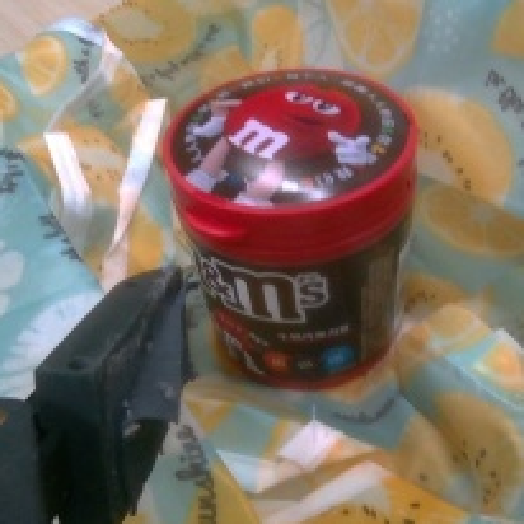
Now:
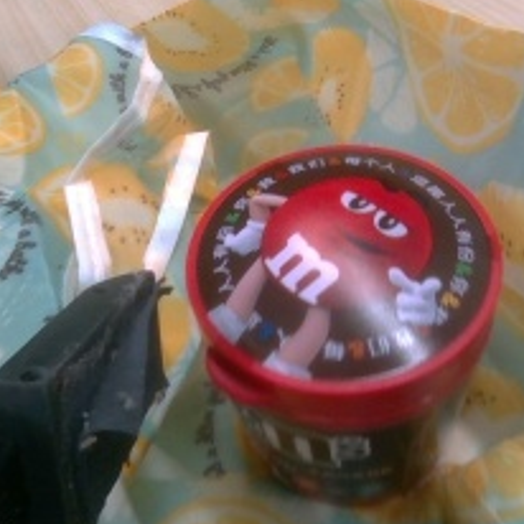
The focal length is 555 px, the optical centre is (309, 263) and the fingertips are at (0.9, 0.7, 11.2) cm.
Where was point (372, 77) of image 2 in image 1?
[304, 38]
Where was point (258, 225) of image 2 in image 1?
[219, 118]
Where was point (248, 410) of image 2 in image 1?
[221, 272]
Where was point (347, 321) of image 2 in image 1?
[298, 167]
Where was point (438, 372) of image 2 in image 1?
[375, 196]
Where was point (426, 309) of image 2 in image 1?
[359, 154]
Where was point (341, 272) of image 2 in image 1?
[290, 137]
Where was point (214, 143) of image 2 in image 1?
[172, 108]
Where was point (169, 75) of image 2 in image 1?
[127, 57]
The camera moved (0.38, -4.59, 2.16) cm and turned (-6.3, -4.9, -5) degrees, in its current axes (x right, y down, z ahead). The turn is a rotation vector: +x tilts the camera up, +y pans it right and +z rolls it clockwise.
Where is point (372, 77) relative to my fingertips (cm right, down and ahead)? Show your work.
Same point in image 1: (304, 38)
Lens distortion: small
Without the rotation = (304, 38) rotated by (6.3, 4.9, 5) degrees = (376, -35)
Disparity in y = -35 - 77 = -112 px
Pixels from centre = -35 - 263 = -298 px
Depth = (focal length * move down - pixels from centre * move ahead) / disparity = (555 * (-4.59) - (-298) * 2.16) / (-112) = (-2547.45 - (-643.68)) / (-112) = -1903.77 / (-112) = 17.0 cm
Right of the camera = (x - centre x) * depth / focal length = (372 - 309) * 17.0 / 555 = 1.9 cm
Down from the camera = (y - centre y) * depth / focal length = (77 - 263) * 17.0 / 555 = -5.7 cm
From the fingertips = (right, down, depth) - fingertips = (1.9, -5.7, 17.0) - (0.9, 0.7, 11.2) = (1.0, -6.4, 5.8) cm
Between the fingers? no
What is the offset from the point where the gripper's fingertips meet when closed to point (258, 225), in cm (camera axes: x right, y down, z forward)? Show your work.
Same point in image 1: (219, 118)
Lens distortion: small
Without the rotation = (219, 118) rotated by (6.3, 4.9, 5) degrees = (281, 47)
Disparity in y = 47 - 225 = -178 px
Pixels from centre = 47 - 263 = -216 px
Depth = (focal length * move down - pixels from centre * move ahead) / disparity = (555 * (-4.59) - (-216) * 2.16) / (-178) = (-2547.45 - (-466.56)) / (-178) = -2080.89 / (-178) = 11.7 cm
Right of the camera = (x - centre x) * depth / focal length = (258 - 309) * 11.7 / 555 = -1.1 cm
Down from the camera = (y - centre y) * depth / focal length = (225 - 263) * 11.7 / 555 = -0.8 cm
From the fingertips = (right, down, depth) - fingertips = (-1.1, -0.8, 11.7) - (0.9, 0.7, 11.2) = (-2.0, -1.5, 0.5) cm
Between the fingers? maybe
